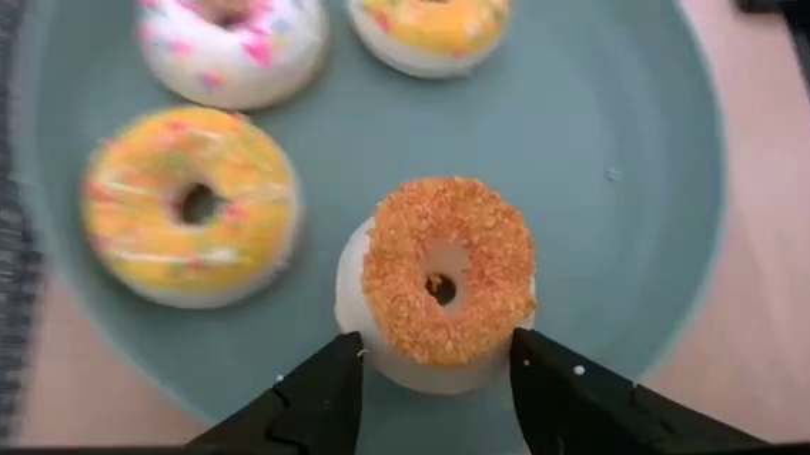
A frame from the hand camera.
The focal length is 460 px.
In the picture, do the jaws of the gripper sit to the left or to the right of the teal plate at (578, 121)?
Answer: Left.
I need the teal plate at (578, 121) at the white sprinkled donut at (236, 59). Do I move it left or right in the picture?
Answer: Left.
If the gripper has to get away from the white sprinkled donut, which way should it move vertically in the image, down or up?
Answer: Down.
